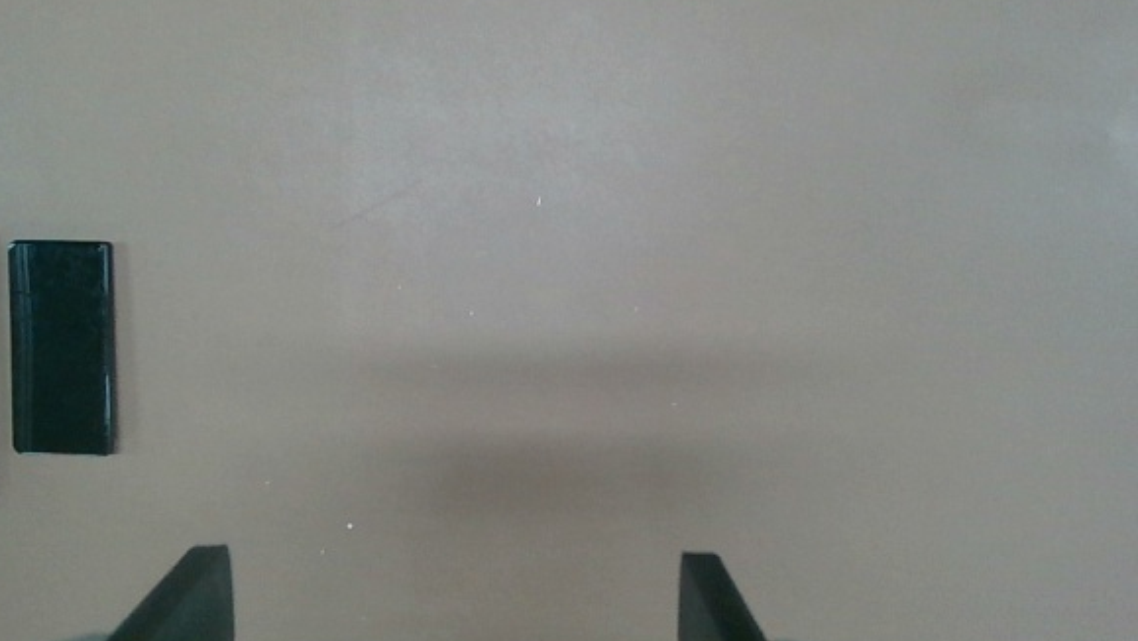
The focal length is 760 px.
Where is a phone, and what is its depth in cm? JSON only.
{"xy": [61, 278], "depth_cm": 54.7}
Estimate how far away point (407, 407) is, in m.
0.558
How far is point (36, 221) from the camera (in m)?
0.549
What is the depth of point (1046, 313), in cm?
54.7
